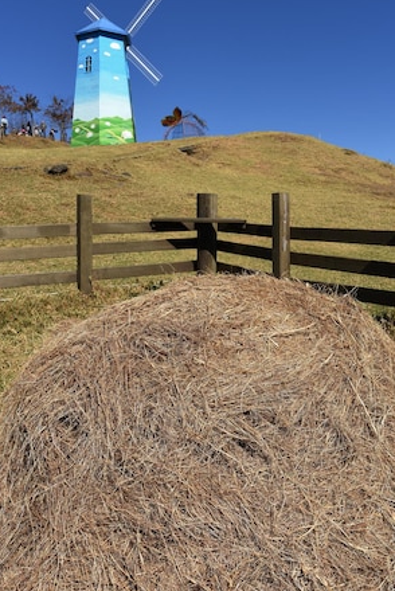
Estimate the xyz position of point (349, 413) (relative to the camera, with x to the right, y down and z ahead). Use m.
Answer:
(0.60, 0.46, 2.21)

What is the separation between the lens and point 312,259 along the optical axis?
6889 mm

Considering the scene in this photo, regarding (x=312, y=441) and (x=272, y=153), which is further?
(x=272, y=153)

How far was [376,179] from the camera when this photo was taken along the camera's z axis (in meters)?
34.4

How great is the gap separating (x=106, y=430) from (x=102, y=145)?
3736 centimetres

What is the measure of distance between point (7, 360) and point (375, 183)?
3094cm

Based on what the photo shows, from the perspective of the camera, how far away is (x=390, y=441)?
2.25m

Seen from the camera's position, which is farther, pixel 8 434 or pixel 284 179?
pixel 284 179

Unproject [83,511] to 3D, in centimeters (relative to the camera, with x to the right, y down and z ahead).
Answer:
(-40, 76, 204)

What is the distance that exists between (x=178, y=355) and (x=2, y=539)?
959mm

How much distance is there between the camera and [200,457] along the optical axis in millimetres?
2039

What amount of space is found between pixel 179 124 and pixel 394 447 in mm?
50731

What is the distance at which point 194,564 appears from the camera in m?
1.89

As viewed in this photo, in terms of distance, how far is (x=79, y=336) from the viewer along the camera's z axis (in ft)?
8.44

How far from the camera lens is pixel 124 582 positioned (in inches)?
75.2

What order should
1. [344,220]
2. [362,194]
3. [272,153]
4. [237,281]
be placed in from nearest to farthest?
[237,281] < [344,220] < [362,194] < [272,153]

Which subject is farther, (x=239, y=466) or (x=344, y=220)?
(x=344, y=220)

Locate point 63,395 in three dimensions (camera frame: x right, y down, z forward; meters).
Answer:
(-0.54, 0.41, 2.33)

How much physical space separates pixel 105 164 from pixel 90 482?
2607cm

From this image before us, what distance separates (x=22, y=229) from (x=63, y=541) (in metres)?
6.05

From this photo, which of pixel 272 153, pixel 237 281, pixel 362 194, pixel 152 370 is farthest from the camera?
pixel 272 153

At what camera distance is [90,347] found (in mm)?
2474

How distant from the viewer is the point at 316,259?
6856 mm
